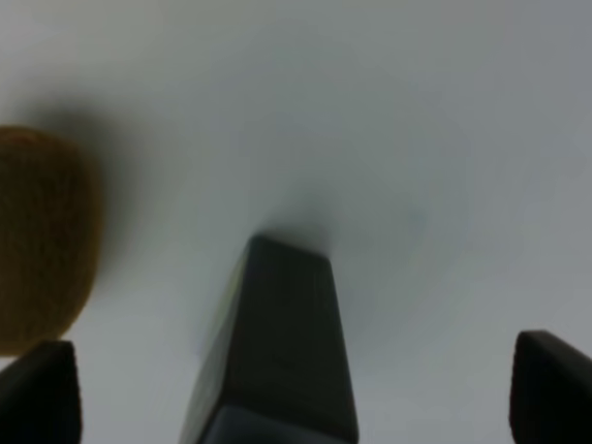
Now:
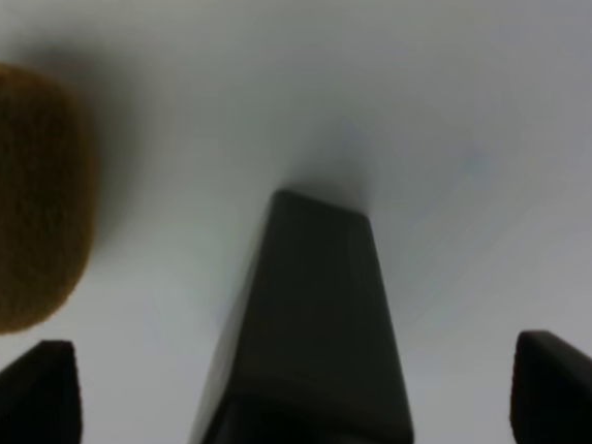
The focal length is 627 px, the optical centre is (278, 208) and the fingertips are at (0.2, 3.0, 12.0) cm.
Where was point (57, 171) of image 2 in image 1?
[74, 220]
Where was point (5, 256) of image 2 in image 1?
[27, 290]
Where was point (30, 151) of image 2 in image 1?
[54, 203]
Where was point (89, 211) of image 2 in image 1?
[96, 251]
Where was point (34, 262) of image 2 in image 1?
[50, 295]
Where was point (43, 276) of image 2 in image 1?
[57, 307]
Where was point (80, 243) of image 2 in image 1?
[86, 277]
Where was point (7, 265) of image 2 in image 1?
[28, 298]
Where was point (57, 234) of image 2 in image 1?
[71, 272]
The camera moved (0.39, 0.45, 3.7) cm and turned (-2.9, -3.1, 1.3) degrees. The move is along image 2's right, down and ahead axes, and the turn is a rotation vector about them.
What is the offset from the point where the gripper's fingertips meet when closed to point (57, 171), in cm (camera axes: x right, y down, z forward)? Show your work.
In image 1: (74, 220)
Lens distortion: small
With the camera's turn undone = (74, 220) rotated by (2.9, 3.1, -1.3) degrees = (111, 192)
Parallax in x = 111 - 57 = 54 px
Pixels from centre = 111 - 278 = -167 px
Depth = (focal length * move right - pixels from centre * move ahead) / parallax = (627 * 0.39 - (-167) * 3.7) / 54 = (244.53 - (-617.9)) / 54 = 862.43 / 54 = 16.0 cm
Right of the camera = (x - centre x) * depth / focal length = (57 - 278) * 16.0 / 627 = -5.6 cm
Down from the camera = (y - centre y) * depth / focal length = (171 - 208) * 16.0 / 627 = -0.9 cm
From the fingertips = (right, down, depth) - fingertips = (-5.6, -0.9, 16.0) - (0.2, 3.0, 12.0) = (-5.8, -3.9, 4.0) cm
Would the fingertips close on that exact spot? no
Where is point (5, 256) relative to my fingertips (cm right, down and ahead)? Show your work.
In image 1: (27, 290)
Lens distortion: small
With the camera's turn undone = (27, 290) rotated by (2.9, 3.1, -1.3) degrees = (68, 262)
Parallax in x = 68 - 5 = 63 px
Pixels from centre = 68 - 278 = -210 px
Depth = (focal length * move right - pixels from centre * move ahead) / parallax = (627 * 0.39 - (-210) * 3.7) / 63 = (244.53 - (-777)) / 63 = 1021.53 / 63 = 16.2 cm
Right of the camera = (x - centre x) * depth / focal length = (5 - 278) * 16.2 / 627 = -7.1 cm
Down from the camera = (y - centre y) * depth / focal length = (256 - 208) * 16.2 / 627 = 1.2 cm
From the fingertips = (right, down, depth) - fingertips = (-7.1, 1.2, 16.2) - (0.2, 3.0, 12.0) = (-7.3, -1.8, 4.2) cm
Would the fingertips close on that exact spot? no
